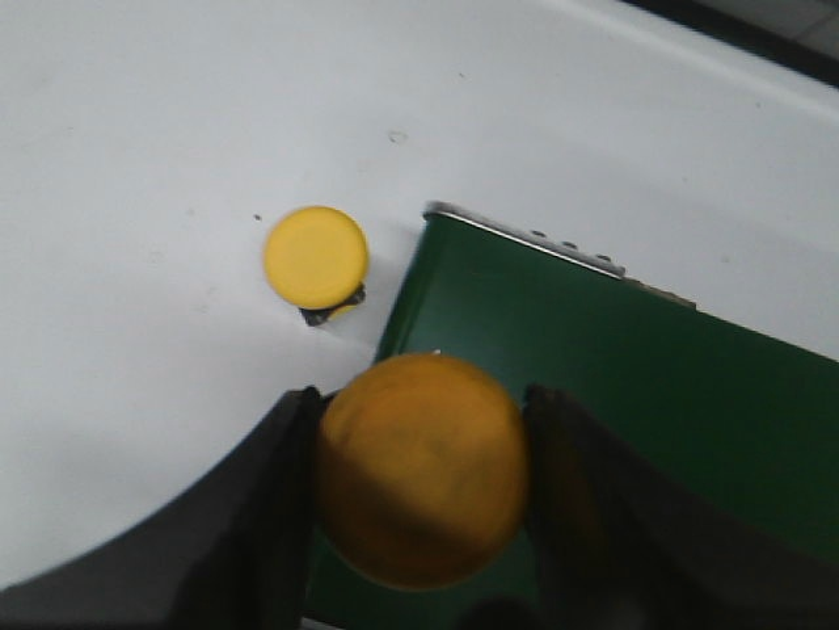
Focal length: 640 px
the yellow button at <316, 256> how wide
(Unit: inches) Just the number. 1.5
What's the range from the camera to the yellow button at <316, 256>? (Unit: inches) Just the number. 9.2
